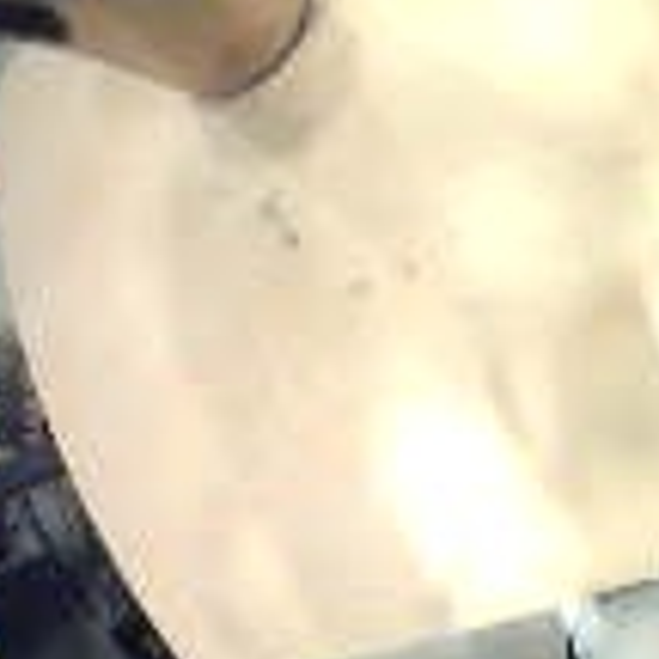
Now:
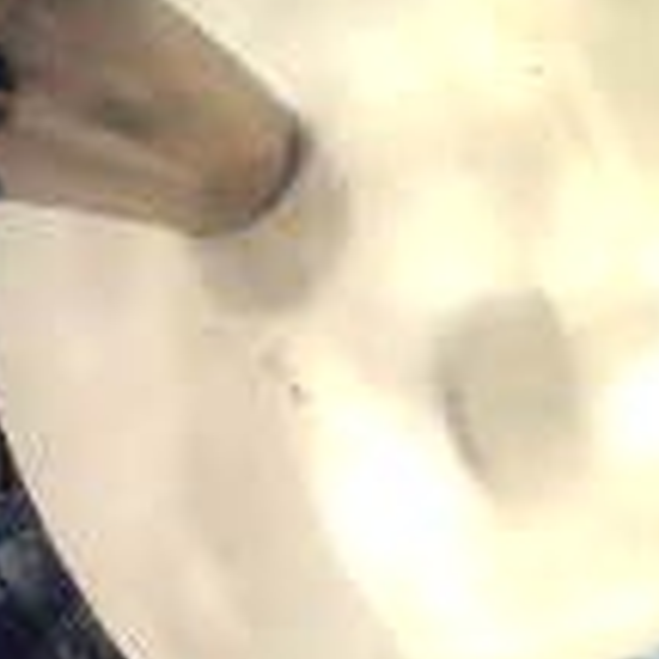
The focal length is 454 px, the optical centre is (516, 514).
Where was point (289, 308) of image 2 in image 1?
[295, 159]
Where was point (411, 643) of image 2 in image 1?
[411, 541]
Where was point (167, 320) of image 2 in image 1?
[178, 189]
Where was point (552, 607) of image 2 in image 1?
[576, 500]
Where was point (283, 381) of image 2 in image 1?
[284, 234]
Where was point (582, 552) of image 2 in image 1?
[613, 429]
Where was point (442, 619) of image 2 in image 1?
[446, 511]
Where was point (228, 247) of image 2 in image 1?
[241, 112]
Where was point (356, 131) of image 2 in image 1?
out of view
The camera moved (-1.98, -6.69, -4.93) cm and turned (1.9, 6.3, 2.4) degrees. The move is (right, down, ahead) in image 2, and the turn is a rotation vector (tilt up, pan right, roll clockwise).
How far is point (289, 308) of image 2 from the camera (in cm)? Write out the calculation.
Match in image 1: (295, 159)
Lens distortion: too large to triangulate
Depth by eye ≈ 24.4 cm
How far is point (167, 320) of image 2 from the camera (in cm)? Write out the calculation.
Match in image 1: (178, 189)
Lens distortion: too large to triangulate
Depth by eye ≈ 23.9 cm
